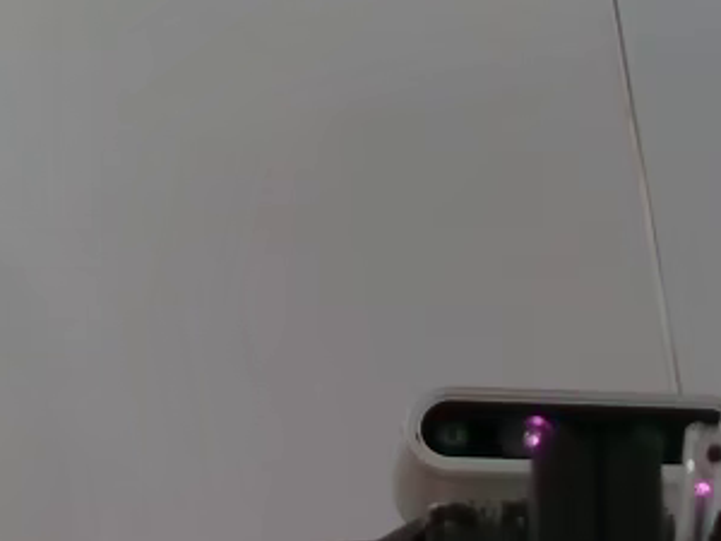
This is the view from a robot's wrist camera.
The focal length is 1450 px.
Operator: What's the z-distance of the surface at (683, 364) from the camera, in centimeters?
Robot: 71.2 centimeters
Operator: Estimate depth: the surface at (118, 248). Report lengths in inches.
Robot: 30.0 inches
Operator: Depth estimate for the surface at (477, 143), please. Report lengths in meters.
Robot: 0.741 meters
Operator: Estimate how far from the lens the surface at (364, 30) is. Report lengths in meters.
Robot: 0.757 meters
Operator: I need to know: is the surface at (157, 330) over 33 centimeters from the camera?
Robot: Yes
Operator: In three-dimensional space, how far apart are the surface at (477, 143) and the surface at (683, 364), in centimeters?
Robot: 15.3 centimeters
